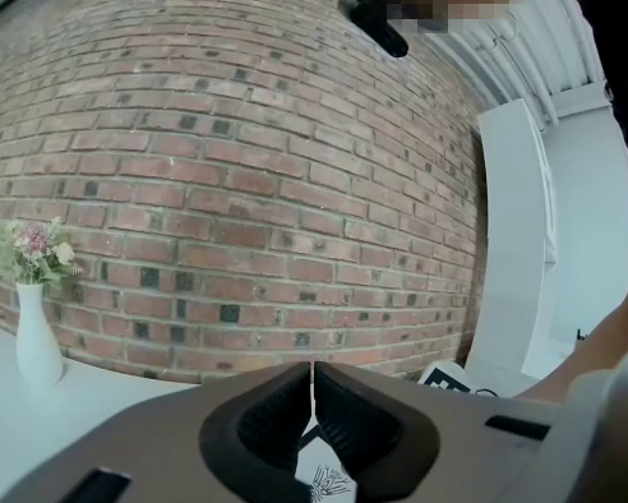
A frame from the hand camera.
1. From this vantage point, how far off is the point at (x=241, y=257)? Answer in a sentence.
From the viewpoint of this photo, the point at (x=241, y=257) is 16.1 in away.
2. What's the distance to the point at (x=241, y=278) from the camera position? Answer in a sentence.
The distance from the camera to the point at (x=241, y=278) is 16.0 in.
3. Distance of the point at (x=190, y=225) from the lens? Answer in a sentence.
The estimated depth of the point at (x=190, y=225) from the camera is 14.6 in.
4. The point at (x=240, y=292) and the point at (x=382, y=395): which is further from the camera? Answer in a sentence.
Of the pair the point at (x=240, y=292) and the point at (x=382, y=395), the one farther out is the point at (x=240, y=292).
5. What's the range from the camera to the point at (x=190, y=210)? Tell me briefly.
The point at (x=190, y=210) is at a depth of 14.6 in.
